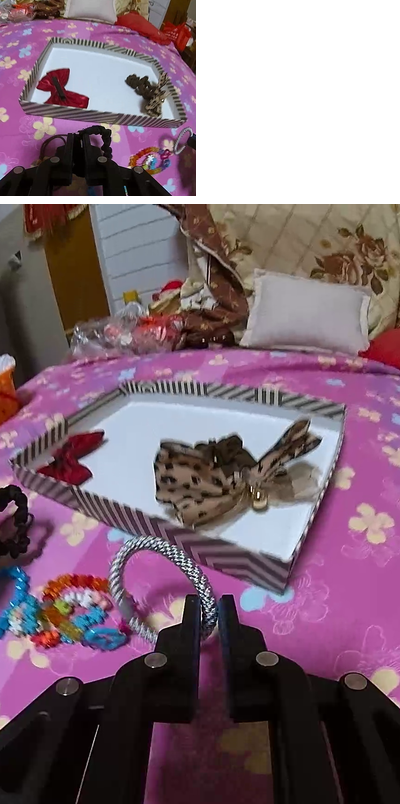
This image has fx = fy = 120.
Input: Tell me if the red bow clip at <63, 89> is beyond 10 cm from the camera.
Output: Yes
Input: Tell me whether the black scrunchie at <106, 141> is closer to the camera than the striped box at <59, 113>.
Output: Yes
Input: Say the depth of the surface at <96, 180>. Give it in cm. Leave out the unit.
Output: 6.2
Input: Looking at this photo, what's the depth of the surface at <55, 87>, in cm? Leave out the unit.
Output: 19.7
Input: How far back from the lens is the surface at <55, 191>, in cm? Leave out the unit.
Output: 11.0
